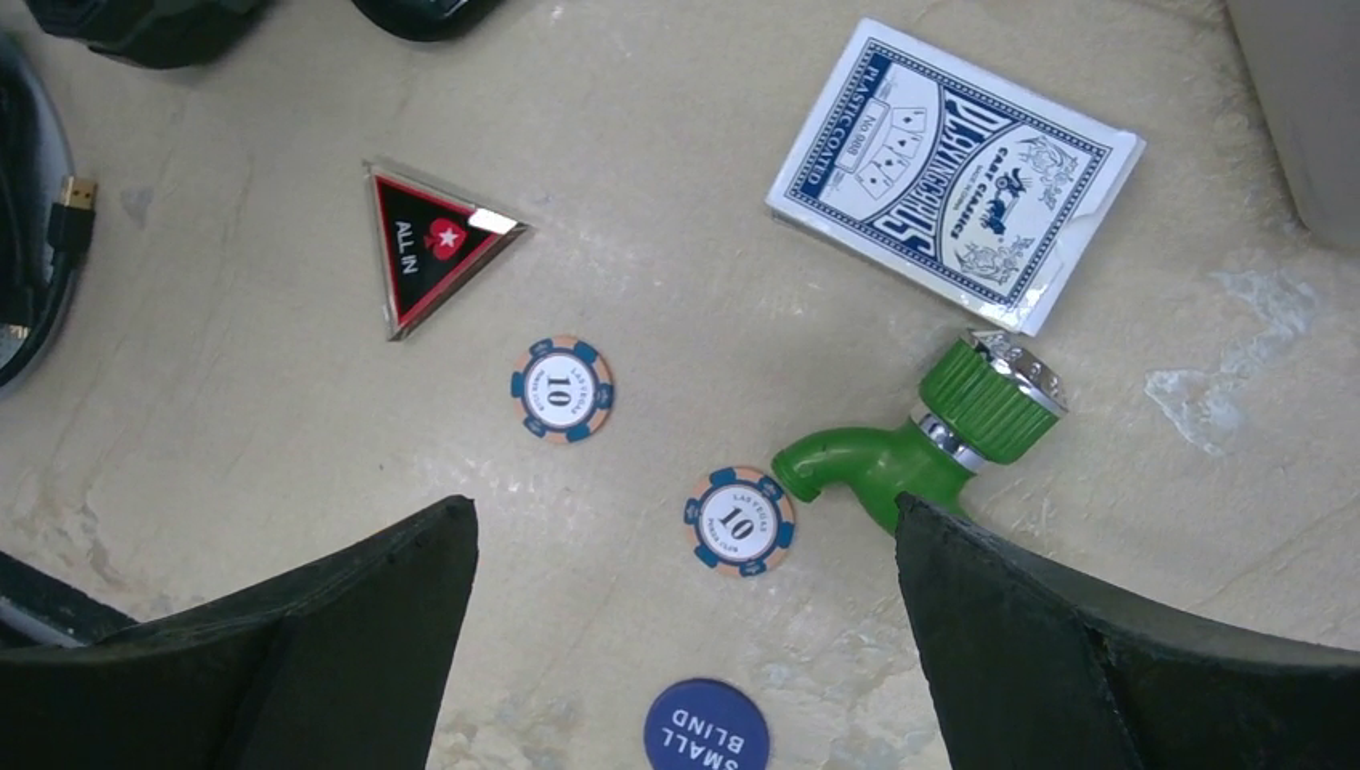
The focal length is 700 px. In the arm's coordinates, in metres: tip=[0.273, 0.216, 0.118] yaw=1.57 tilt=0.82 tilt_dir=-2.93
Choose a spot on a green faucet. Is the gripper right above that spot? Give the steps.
Green faucet: pixel (993, 401)
Spot straight below the gripper: (753, 461)
Offset right in the picture ≈ 0.075 m
Offset up in the picture ≈ 0.023 m
Picture right, in the arm's axes = (cos(yaw), sin(yaw)) = (cos(1.57), sin(1.57)) = (0.001, 1.000)
Picture up, in the arm's axes = (-sin(yaw), cos(yaw)) = (-1.000, 0.001)
Move = offset right · picture right + offset up · picture up = 0.075 · (0.001, 1.000) + 0.023 · (-1.000, 0.001) = (-0.023, 0.075) m
Goal = tip + move = (0.273, 0.216) + (-0.023, 0.075) = (0.250, 0.291) m
Length of the move = √((-0.023)² + 0.075²) = 0.078 m
Lined up (within 0.02 m)? 0.078 ≥ 0.02, so no
